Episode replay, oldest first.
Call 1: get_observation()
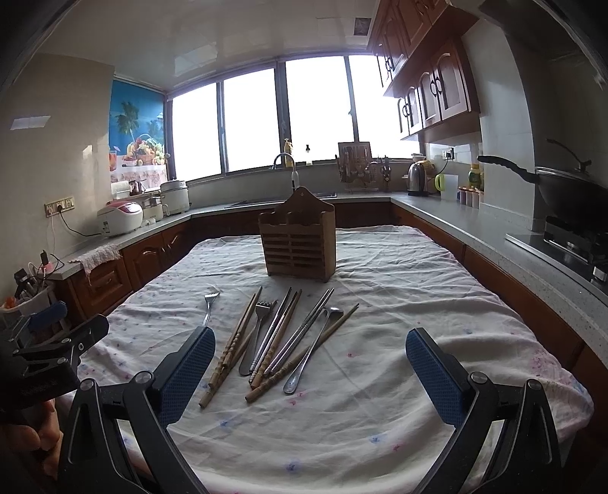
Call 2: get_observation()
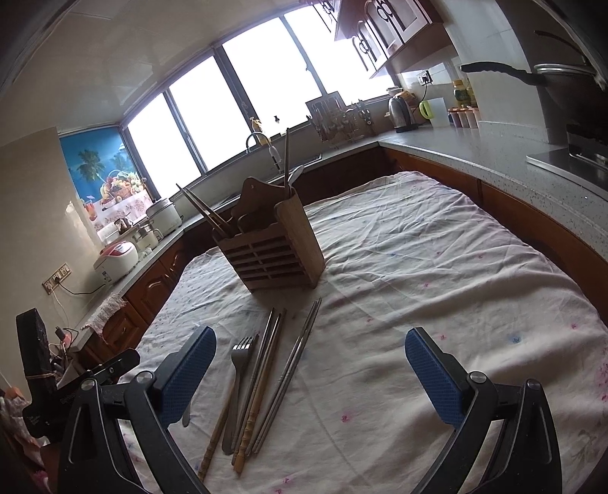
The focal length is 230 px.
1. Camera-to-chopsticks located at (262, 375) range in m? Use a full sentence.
The chopsticks located at (262, 375) lie at roughly 0.24 m from the camera.
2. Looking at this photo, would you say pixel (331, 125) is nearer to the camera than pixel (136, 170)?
Yep
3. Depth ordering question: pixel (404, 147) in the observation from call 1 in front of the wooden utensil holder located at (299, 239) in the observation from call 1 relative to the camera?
Nope
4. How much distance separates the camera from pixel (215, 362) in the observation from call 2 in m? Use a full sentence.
Pixel (215, 362) in the observation from call 2 lies at roughly 0.29 m from the camera.
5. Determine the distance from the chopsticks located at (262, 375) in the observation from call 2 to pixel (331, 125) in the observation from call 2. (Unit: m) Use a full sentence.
Between the chopsticks located at (262, 375) in the observation from call 2 and pixel (331, 125) in the observation from call 2, the distance is 1.74 m.
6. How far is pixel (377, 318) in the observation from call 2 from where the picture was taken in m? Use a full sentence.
Pixel (377, 318) in the observation from call 2 has a depth from the camera of 0.25 m.
